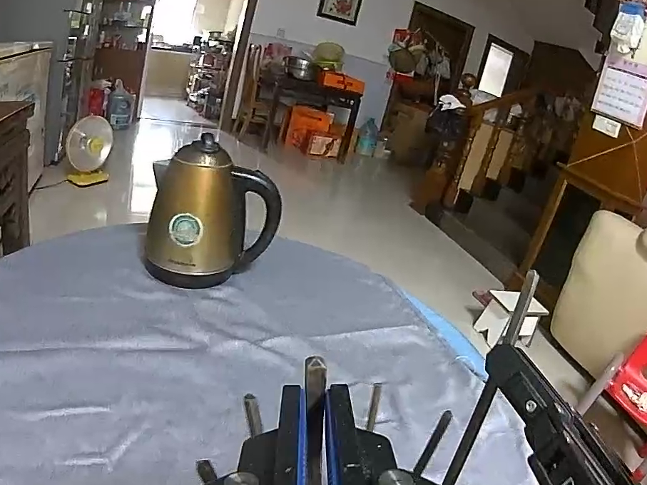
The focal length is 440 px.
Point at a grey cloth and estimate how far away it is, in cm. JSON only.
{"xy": [80, 382], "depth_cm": 45.5}
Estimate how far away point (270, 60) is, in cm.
417.0
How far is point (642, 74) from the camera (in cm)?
152.4
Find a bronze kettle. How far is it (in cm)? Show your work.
Pixel: (195, 235)
Edges: (206, 286), (222, 147)
Apparent span = √((222 − 206)² + (286 − 147)²) = 140 px
Physical span ≈ 22.0 cm
Depth = focal length × physical span ÷ apparent span = 440 × 22.0 ÷ 140 = 69.1 cm
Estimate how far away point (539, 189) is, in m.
3.15
